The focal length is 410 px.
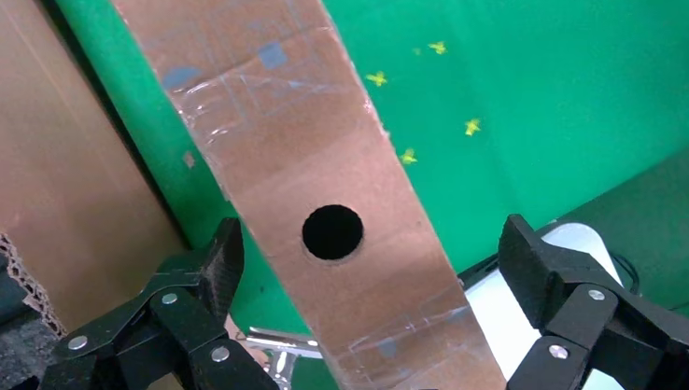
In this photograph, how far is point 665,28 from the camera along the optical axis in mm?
421

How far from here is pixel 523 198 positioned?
16.12 inches

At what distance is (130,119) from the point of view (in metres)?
0.309

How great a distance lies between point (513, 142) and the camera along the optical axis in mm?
399

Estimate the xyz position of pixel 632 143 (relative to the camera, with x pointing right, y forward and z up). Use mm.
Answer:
(307, 431, 55)

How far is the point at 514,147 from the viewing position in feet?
1.313

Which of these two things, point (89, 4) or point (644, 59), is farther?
point (644, 59)

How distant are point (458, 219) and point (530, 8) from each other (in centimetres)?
20.9

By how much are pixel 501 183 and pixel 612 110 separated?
0.145 meters

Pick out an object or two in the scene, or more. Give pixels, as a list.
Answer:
- box [312,147]

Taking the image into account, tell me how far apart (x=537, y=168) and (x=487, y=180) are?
5.6 cm

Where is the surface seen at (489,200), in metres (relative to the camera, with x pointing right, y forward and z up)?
(0.144, 0.402, -0.005)

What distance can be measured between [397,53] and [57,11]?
0.852 ft

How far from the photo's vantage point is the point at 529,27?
1.264 feet

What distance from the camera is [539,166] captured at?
1.341 ft

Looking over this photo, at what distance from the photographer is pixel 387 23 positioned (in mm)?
355
